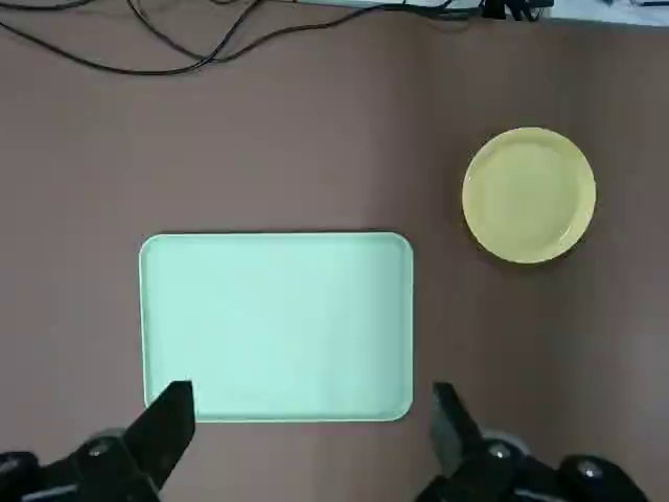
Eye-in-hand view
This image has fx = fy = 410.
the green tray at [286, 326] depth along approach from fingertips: 41.1 cm
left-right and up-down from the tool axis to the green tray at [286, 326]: Left: 6.9 cm and down: 10.2 cm
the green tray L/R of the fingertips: Left
